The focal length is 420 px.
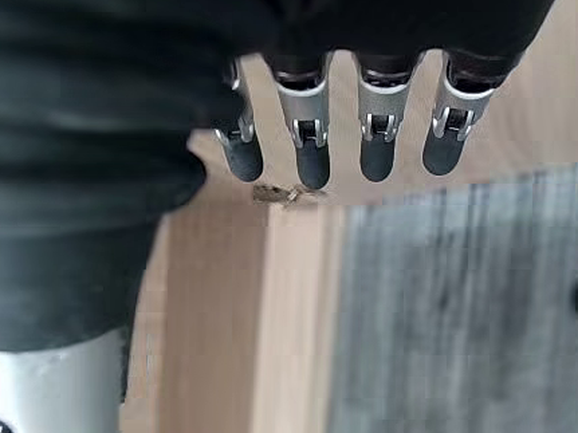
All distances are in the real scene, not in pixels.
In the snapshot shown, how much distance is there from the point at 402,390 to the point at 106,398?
674 millimetres

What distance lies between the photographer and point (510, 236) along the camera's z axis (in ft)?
1.98

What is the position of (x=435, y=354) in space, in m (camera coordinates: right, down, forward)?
(0.227, 0.215, 0.636)

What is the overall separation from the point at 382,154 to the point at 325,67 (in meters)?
0.06

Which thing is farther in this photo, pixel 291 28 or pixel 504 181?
pixel 504 181

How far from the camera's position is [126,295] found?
0.06 metres

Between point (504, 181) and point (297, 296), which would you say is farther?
point (297, 296)

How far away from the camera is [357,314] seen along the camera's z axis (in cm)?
72.8

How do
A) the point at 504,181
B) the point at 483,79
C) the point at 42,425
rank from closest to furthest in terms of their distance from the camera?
the point at 42,425 → the point at 483,79 → the point at 504,181

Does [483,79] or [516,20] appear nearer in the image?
[516,20]

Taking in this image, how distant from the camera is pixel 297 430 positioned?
68.7 cm

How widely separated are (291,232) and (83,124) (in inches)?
27.73

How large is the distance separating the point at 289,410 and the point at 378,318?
0.737 ft

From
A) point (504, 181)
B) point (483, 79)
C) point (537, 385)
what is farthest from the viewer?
point (504, 181)

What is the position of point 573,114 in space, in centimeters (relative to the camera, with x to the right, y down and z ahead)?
(27.1, -9.6, 41.5)

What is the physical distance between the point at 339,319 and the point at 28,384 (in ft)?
2.37

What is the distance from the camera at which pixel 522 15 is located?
0.07 metres

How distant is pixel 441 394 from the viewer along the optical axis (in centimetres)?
61.8

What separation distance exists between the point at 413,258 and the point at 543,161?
227 mm

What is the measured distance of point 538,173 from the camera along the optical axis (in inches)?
23.53

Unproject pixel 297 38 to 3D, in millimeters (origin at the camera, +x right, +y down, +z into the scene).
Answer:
(1, -30, 76)

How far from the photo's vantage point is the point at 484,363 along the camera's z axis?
59.0 cm

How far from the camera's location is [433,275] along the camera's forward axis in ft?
2.16
